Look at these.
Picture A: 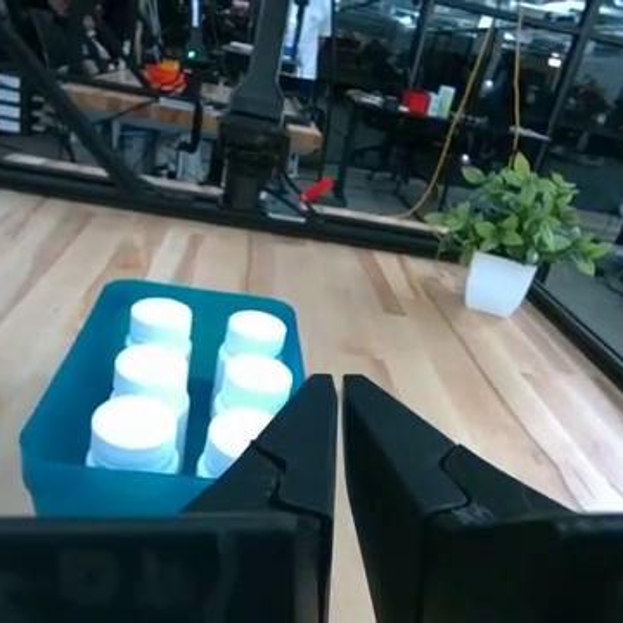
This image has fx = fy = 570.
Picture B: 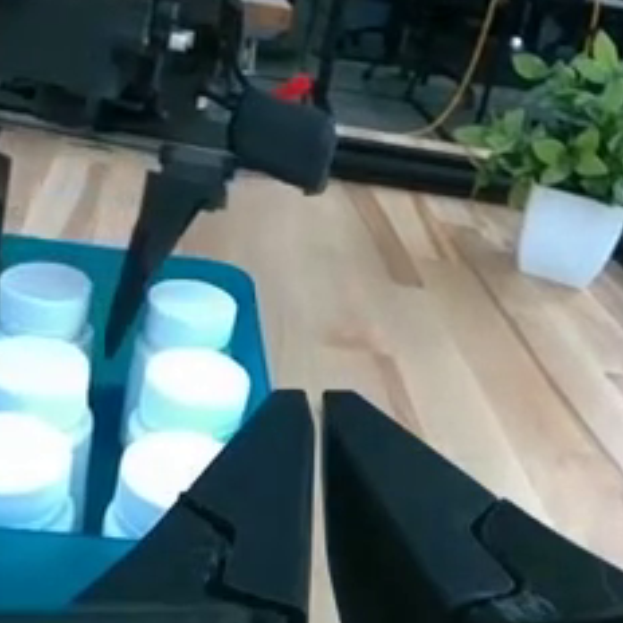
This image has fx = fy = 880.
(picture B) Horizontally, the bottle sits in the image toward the left.
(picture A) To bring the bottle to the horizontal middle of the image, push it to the right.
